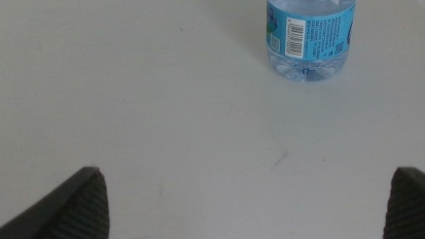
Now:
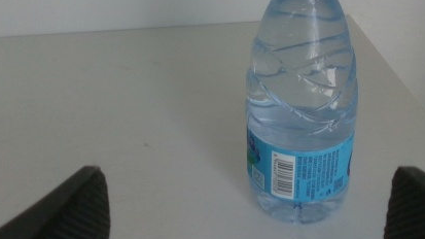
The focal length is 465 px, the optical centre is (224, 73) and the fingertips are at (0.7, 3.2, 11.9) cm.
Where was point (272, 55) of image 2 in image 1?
out of view
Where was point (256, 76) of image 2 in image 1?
out of view
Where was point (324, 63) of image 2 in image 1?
out of view
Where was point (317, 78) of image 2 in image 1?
out of view
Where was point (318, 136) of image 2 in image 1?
[324, 3]
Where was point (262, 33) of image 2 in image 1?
out of view
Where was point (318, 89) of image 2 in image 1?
out of view
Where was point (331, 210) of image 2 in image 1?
[333, 73]
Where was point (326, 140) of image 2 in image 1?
[331, 7]
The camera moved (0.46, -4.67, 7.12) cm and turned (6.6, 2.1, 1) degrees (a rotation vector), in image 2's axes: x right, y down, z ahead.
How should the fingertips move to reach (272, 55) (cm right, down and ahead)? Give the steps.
In image 1: out of view, so can't triangulate
Depth ≈ 25.3 cm
Right of the camera = (x - centre x) · depth / focal length = (272 - 224) · 25.3 / 465 = 2.6 cm
Down from the camera = (y - centre y) · depth / focal length = (55 - 73) · 25.3 / 465 = -1.0 cm
Offset = (right, down, depth) - fingertips = (2.6, -1.0, 25.3) - (0.7, 3.2, 11.9) = (1.9, -4.2, 13.4) cm
If I closed now, would that point be between the fingertips? no
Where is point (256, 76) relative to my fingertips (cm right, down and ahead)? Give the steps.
In image 1: out of view, so can't triangulate
Depth ≈ 26.4 cm
Right of the camera = (x - centre x) · depth / focal length = (256 - 224) · 26.4 / 465 = 1.8 cm
Down from the camera = (y - centre y) · depth / focal length = (76 - 73) · 26.4 / 465 = 0.2 cm
Offset = (right, down, depth) - fingertips = (1.8, 0.2, 26.4) - (0.7, 3.2, 11.9) = (1.1, -3.0, 14.5) cm
If I closed now, would that point be between the fingertips? no
